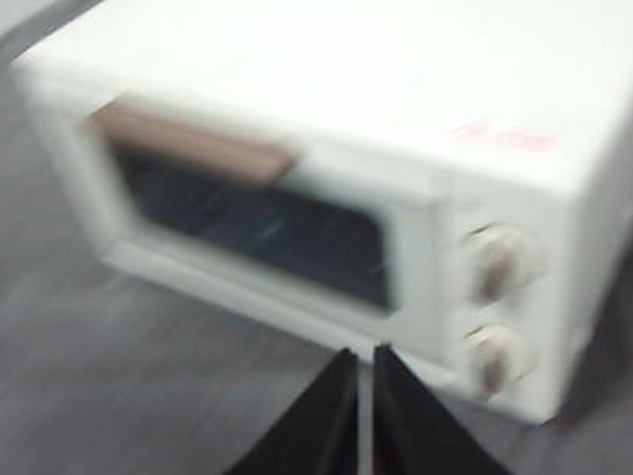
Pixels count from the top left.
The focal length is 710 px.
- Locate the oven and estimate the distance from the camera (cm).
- 365,139, 34.2 cm
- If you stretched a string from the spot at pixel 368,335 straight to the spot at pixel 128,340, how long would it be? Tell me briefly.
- roughly 19.3 cm
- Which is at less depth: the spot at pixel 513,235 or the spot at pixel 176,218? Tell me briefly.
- Going with the spot at pixel 513,235.
